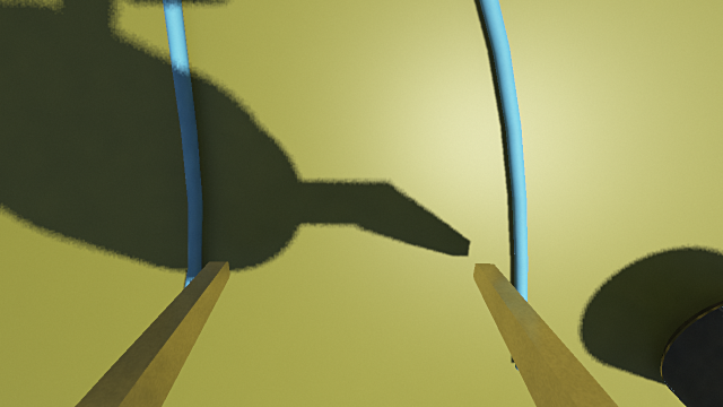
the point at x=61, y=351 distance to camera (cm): 15.4
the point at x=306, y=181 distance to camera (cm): 12.2
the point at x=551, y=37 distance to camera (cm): 10.3
